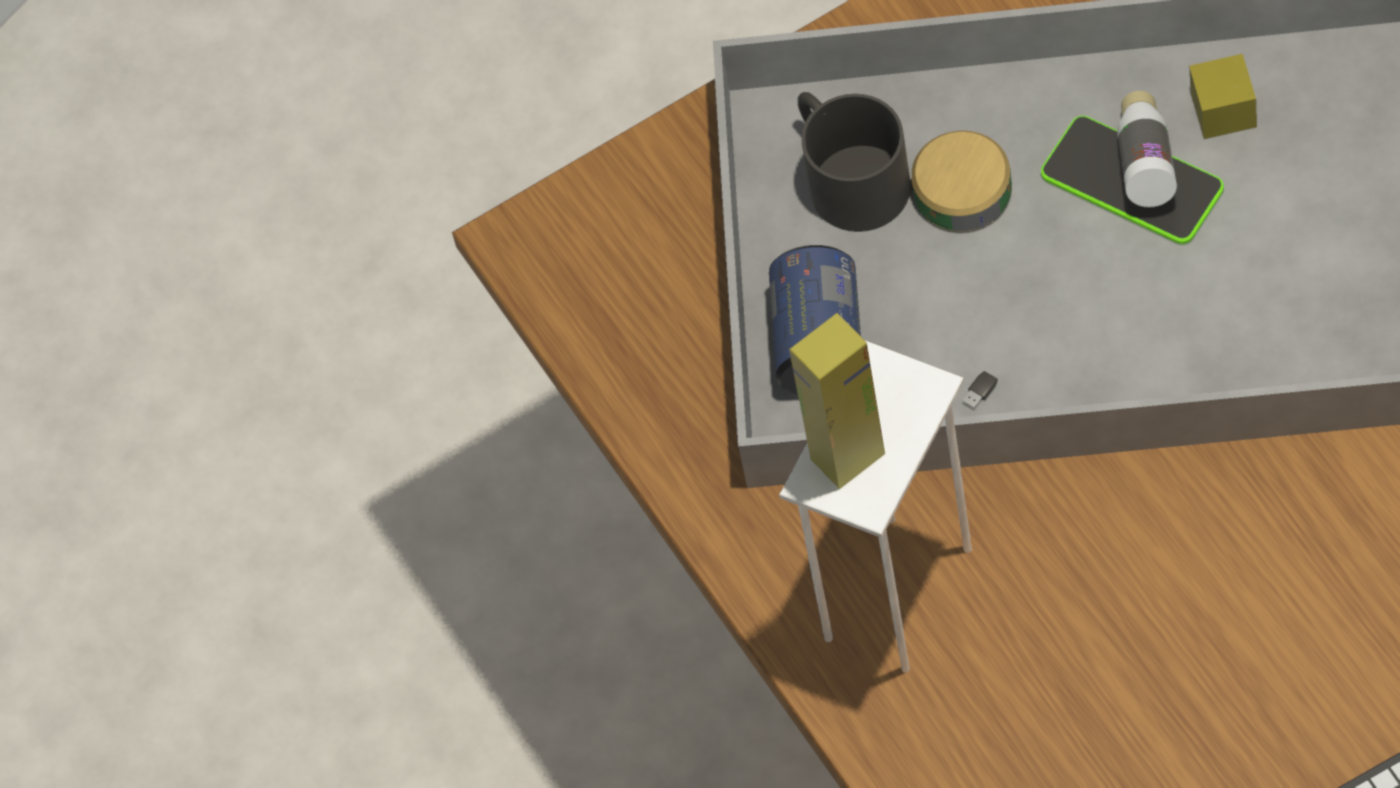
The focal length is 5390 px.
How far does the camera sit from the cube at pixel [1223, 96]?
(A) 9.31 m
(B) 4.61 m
B
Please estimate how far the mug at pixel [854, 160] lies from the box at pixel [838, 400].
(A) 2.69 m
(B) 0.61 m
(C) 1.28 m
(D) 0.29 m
B
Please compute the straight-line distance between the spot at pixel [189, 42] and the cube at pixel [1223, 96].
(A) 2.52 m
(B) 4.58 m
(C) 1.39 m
C
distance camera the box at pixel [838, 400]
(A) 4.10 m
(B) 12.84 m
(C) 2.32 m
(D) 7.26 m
A
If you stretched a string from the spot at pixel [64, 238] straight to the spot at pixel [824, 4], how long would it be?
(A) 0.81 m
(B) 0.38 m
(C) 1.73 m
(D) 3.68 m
A
